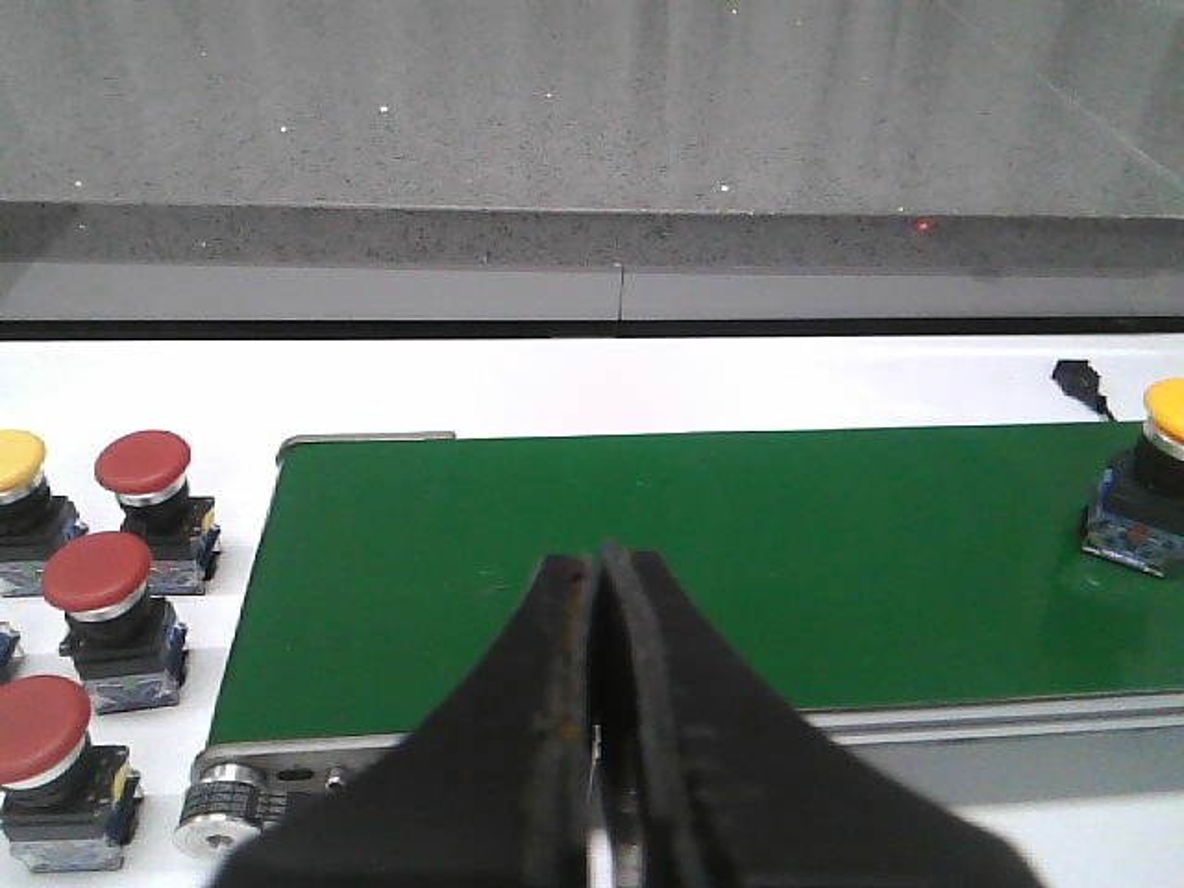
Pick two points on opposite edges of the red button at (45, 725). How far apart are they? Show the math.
Physical size ≈ 3.3 cm
Opposite edges: (45, 676), (45, 772)
Apparent size = 772 - 676 = 96 px
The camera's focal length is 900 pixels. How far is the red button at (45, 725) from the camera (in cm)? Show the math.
Depth = focal length * physical size / apparent size = 900 * 3.3 / 96 = 30.9 cm
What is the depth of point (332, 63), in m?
0.730
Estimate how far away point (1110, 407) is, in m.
0.573
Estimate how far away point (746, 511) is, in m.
0.392
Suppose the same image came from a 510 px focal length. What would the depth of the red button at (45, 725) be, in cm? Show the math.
Depth = focal length * physical size / apparent size = 510 * 3.3 / 96 = 17.5 cm
